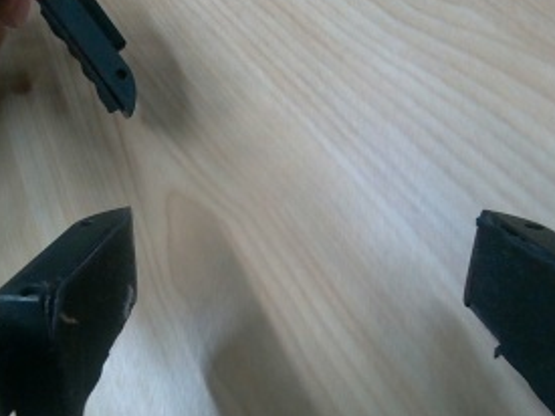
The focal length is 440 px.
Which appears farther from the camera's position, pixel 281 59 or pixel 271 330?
pixel 281 59

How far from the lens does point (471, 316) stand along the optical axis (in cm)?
11.3

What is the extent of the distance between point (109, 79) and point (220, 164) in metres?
0.044

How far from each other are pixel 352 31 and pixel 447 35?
35 mm

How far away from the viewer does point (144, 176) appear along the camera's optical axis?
0.153 meters

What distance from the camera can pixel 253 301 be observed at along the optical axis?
12.3 centimetres

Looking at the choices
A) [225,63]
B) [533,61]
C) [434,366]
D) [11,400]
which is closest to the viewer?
[11,400]

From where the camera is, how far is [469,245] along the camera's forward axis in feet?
0.402

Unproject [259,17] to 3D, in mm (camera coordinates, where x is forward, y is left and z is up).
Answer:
(187, 8, 81)

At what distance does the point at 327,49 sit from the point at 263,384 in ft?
0.405

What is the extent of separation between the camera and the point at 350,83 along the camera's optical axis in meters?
0.159

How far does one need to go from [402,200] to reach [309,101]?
0.167ft

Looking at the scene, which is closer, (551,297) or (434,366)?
(551,297)

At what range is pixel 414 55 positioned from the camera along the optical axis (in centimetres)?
16.1

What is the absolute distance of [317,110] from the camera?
15.6cm

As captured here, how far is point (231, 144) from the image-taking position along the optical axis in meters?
0.154

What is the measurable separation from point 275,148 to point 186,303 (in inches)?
2.34

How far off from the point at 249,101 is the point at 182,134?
0.090 feet

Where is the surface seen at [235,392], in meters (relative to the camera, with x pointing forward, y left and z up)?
(0.112, 0.011, -0.048)

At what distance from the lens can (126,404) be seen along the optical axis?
114mm

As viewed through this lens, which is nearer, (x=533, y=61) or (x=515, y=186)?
(x=515, y=186)

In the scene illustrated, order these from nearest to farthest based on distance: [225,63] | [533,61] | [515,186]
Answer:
1. [515,186]
2. [533,61]
3. [225,63]

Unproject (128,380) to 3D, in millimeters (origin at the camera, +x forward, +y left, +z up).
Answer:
(118, 41, -47)
